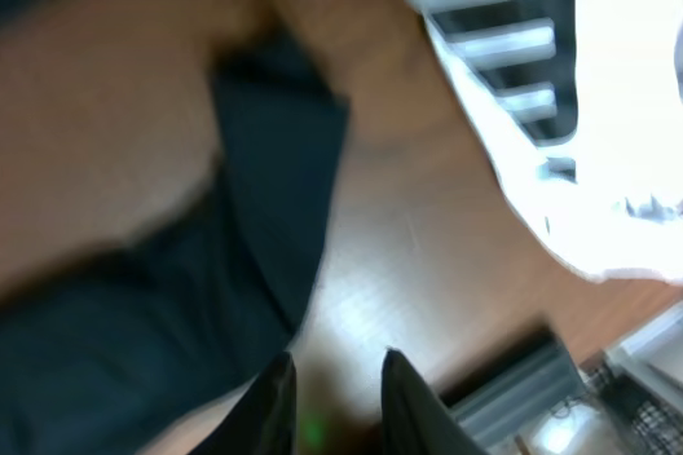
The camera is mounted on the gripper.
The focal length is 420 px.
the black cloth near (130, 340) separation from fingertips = 195 mm
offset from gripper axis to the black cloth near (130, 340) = left: 122 mm and down: 89 mm
